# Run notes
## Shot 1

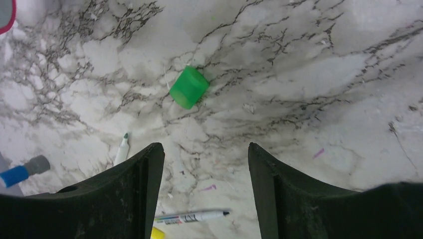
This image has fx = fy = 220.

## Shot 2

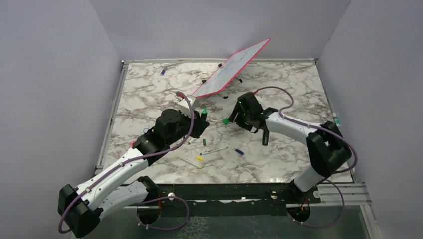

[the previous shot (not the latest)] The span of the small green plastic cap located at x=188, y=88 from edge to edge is 3cm.
